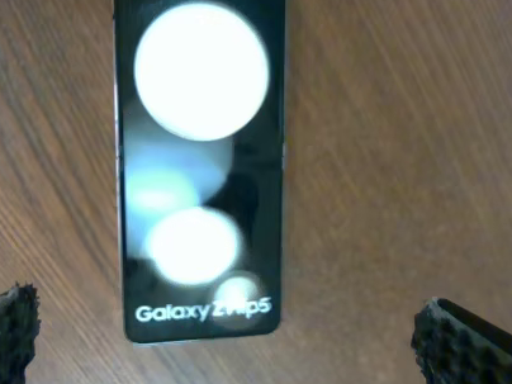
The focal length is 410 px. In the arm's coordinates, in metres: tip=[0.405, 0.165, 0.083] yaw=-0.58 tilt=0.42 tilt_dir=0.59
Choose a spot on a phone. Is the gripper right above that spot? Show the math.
Phone: pixel (198, 147)
Going straight down, the gripper lands at: (198, 236)
Offset right in the picture ≈ -0.001 m
Offset up in the picture ≈ 0.038 m
Picture right, in the arm's axes = (cos(yaw), sin(yaw)) = (cos(-0.58), sin(-0.58)) = (0.836, -0.548)
Picture up, in the arm's axes = (-sin(yaw), cos(yaw)) = (0.548, 0.836)
Move = offset right × picture right + offset up × picture up = -0.001 × (0.836, -0.548) + 0.038 × (0.548, 0.836) = (0.020, 0.032) m
Target = tip + move = (0.405, 0.165) + (0.020, 0.032) = (0.425, 0.197) m
Distance to move = √(0.020² + 0.032²) = 0.038 m
Lined up (within 0.02 m)? 0.038 ≥ 0.02, so no
